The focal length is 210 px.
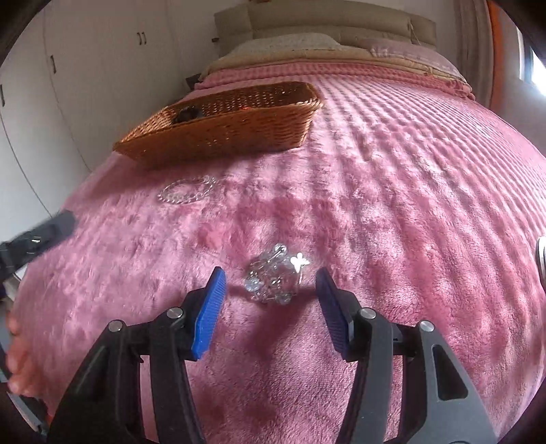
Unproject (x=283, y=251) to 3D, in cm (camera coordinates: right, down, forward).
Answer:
(0.7, 2.0, 14.5)

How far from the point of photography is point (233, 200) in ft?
0.625

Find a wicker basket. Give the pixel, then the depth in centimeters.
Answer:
[232, 128], 20.6 centimeters

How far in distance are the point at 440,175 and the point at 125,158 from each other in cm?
52.6

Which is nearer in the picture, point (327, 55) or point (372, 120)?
point (372, 120)

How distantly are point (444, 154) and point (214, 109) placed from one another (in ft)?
1.260

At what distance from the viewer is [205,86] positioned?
805 mm

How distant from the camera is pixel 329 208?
0.167m

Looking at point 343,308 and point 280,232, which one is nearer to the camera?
point 343,308

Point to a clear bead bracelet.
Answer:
(186, 193)

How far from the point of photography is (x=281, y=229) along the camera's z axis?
160mm

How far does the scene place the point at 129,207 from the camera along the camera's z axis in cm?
21.3

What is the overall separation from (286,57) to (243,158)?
1019mm

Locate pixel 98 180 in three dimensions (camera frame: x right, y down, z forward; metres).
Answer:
(-0.339, -0.081, 0.301)

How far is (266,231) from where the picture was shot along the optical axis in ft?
0.525

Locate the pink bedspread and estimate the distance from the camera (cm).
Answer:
[392, 191], 17.0 cm

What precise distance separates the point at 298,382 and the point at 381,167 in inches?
8.22

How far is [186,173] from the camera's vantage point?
24.1 centimetres

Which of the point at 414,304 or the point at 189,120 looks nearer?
the point at 414,304

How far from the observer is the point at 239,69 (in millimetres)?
882
